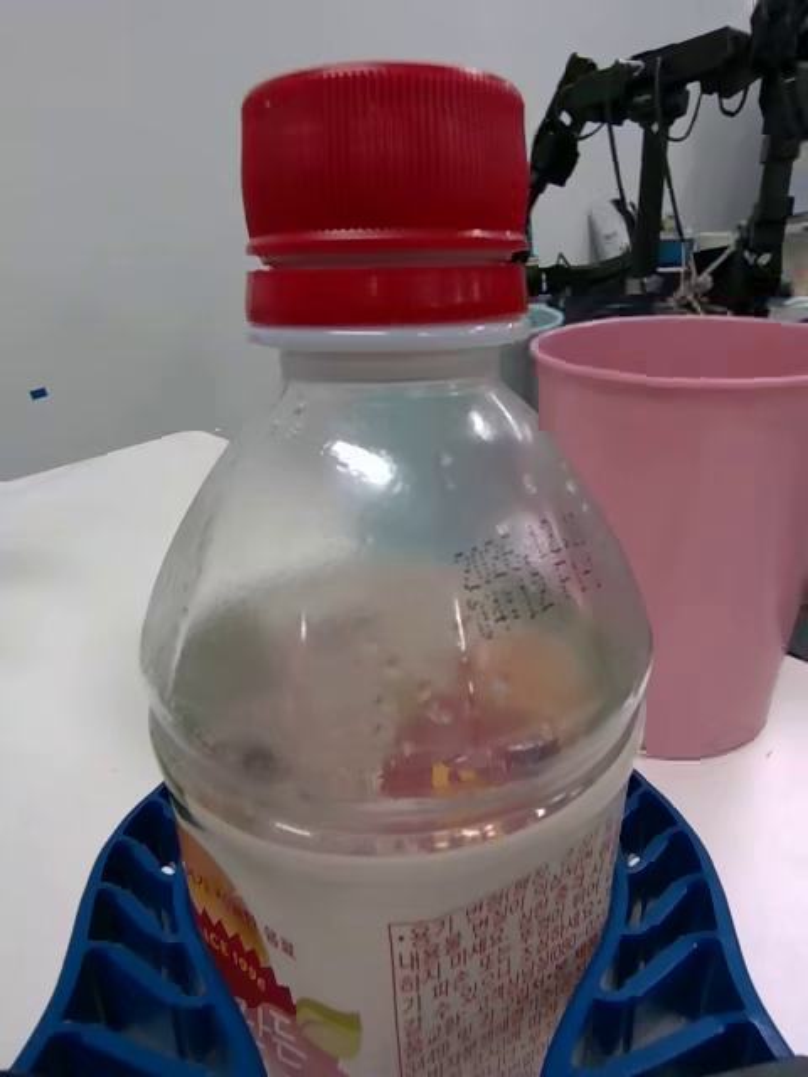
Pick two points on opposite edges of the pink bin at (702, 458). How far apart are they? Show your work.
Actual size ~ 26.5 cm
Edge pixels: (669, 317), (669, 756)
Apparent size = 756 - 317 = 439 px
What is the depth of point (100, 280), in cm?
133.6
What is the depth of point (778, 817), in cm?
34.0
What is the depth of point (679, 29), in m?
2.370
